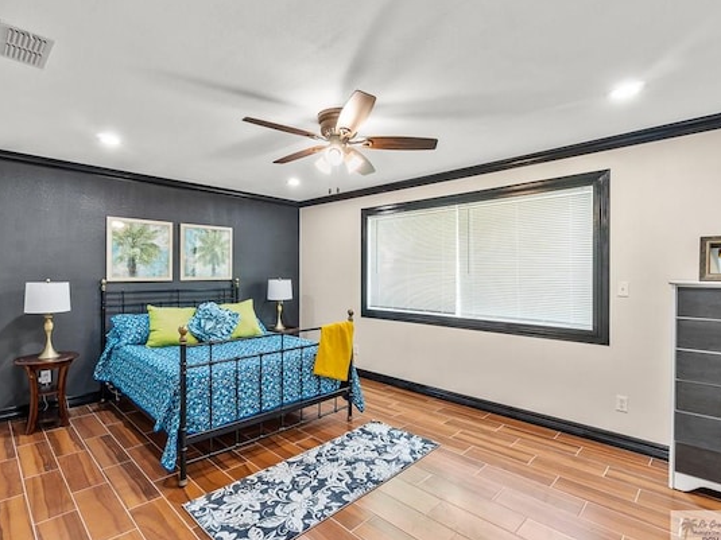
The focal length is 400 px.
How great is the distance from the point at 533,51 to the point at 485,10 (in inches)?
17.7

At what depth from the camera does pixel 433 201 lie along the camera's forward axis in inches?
172

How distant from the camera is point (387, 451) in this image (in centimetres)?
301

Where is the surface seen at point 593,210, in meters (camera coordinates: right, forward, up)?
(1.87, 3.33, 0.48)

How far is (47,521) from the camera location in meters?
2.07

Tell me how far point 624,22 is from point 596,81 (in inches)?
22.5

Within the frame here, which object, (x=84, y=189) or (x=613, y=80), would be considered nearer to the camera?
(x=613, y=80)

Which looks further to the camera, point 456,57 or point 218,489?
point 218,489

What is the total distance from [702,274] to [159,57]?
3550 millimetres

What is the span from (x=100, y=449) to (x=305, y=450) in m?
1.54

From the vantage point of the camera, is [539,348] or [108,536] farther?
[539,348]

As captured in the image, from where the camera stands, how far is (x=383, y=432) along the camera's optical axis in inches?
131

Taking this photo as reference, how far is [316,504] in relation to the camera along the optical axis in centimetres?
233

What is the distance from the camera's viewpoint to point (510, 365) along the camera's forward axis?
3.76 metres

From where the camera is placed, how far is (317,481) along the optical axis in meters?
2.57

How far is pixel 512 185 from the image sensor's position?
377 cm

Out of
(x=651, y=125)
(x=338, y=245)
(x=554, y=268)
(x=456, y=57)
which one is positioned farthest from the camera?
(x=338, y=245)

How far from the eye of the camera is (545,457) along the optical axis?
3.01 metres

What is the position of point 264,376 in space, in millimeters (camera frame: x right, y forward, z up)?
(-753, 3064, -831)

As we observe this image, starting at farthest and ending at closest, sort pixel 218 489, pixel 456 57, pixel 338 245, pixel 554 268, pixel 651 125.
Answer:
pixel 338 245, pixel 554 268, pixel 651 125, pixel 218 489, pixel 456 57

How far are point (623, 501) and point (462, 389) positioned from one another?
5.57 ft

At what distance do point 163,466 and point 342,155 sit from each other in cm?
232

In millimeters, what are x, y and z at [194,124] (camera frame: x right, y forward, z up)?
(-1180, 2760, 1030)
